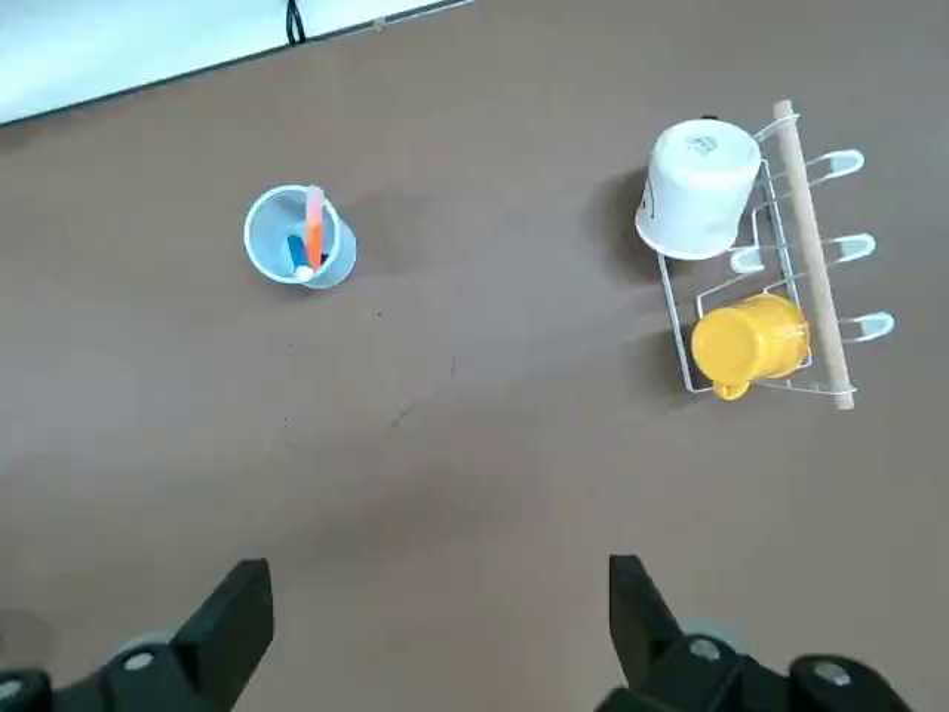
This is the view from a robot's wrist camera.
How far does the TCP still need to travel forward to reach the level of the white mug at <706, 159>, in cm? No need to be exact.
34 centimetres
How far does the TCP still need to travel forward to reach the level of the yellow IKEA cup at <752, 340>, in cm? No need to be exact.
31 centimetres
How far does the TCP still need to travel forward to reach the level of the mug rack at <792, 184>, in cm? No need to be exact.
32 centimetres
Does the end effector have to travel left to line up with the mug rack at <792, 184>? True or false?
false
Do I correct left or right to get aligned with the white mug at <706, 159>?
right
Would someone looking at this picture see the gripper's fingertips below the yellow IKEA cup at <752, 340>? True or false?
true
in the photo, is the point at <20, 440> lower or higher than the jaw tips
higher
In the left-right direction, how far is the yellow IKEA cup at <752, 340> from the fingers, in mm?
right: 229 millimetres
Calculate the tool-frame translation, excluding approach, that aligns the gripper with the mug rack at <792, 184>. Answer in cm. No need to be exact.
right: 26 centimetres, up: 16 centimetres
